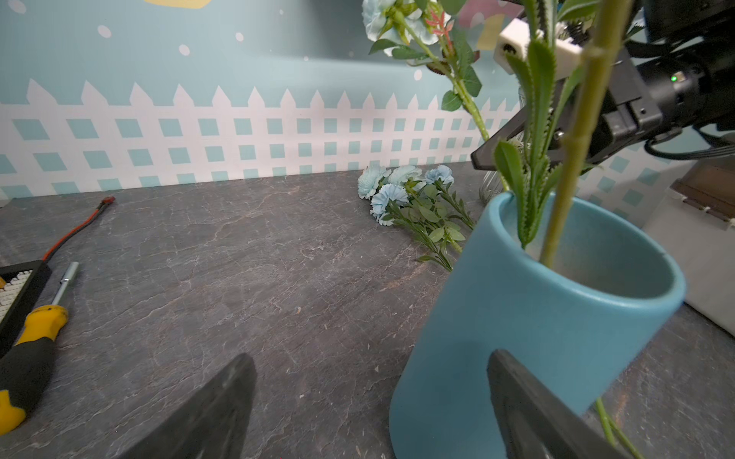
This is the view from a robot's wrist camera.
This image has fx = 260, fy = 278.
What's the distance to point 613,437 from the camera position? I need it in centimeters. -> approximately 24.3 cm
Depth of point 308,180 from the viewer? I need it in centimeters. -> approximately 56.0 cm
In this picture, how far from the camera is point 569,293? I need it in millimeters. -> approximately 83 mm
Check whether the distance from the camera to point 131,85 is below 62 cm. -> yes
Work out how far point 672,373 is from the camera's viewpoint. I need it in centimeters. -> approximately 30.3 cm
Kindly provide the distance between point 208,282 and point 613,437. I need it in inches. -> approximately 18.1 in
